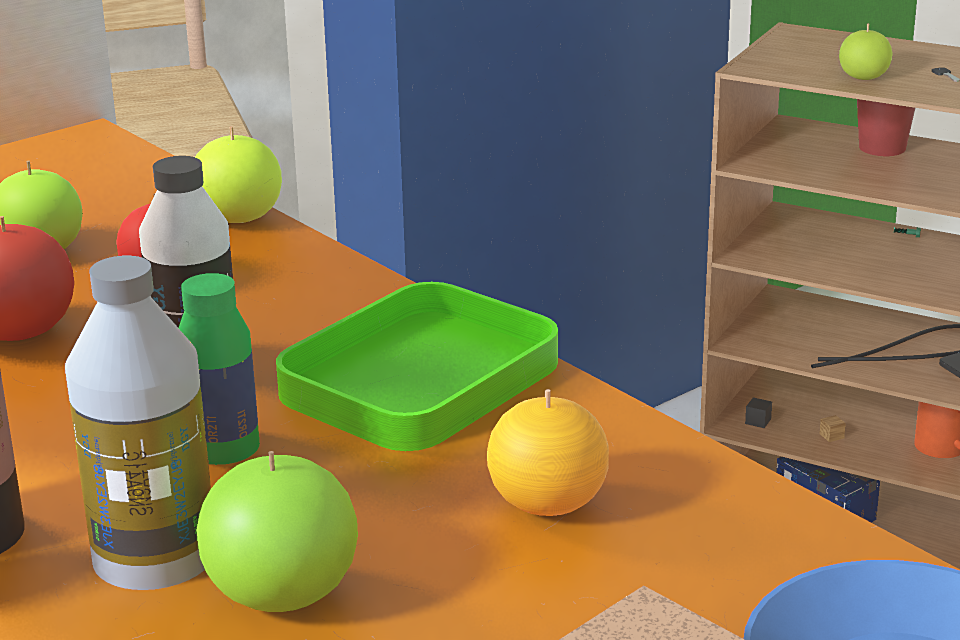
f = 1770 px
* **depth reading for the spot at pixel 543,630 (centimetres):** 88.3
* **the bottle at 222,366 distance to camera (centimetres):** 100.3
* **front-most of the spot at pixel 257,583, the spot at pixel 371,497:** spot at pixel 257,583
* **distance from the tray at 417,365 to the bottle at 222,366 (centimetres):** 16.5
